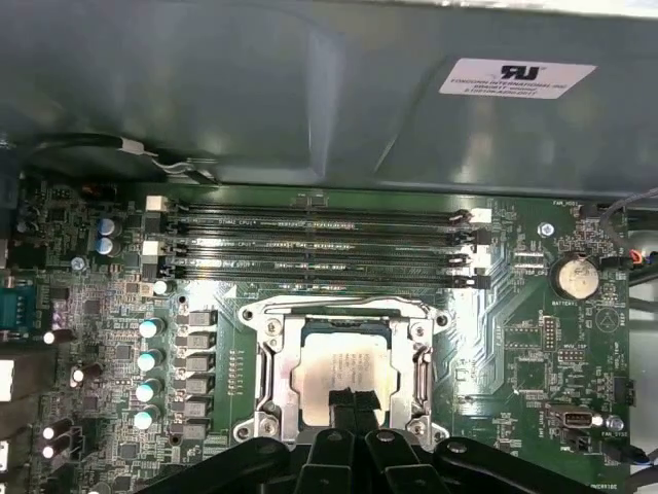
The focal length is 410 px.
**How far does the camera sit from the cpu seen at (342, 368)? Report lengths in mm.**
Approximately 191 mm.

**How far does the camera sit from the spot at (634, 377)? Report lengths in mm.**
Approximately 217 mm.

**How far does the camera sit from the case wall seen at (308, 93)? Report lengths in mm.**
Approximately 110 mm.

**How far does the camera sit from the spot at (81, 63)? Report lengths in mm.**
Approximately 100 mm.

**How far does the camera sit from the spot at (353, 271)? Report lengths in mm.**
Approximately 200 mm.

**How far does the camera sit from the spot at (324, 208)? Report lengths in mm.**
Approximately 202 mm.

